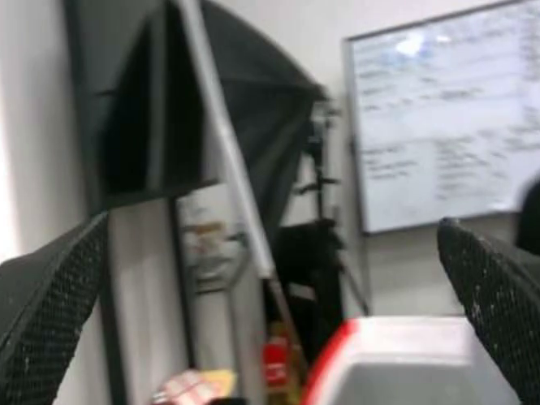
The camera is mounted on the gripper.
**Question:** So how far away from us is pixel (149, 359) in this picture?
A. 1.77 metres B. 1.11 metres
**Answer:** B

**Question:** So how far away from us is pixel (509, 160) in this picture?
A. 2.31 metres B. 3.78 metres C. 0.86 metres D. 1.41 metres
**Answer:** A

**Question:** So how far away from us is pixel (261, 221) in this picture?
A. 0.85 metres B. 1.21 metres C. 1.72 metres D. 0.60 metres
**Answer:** B

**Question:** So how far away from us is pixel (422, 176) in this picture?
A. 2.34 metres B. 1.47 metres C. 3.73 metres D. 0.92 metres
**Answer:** A

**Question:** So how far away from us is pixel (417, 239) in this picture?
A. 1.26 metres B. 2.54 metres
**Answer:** B

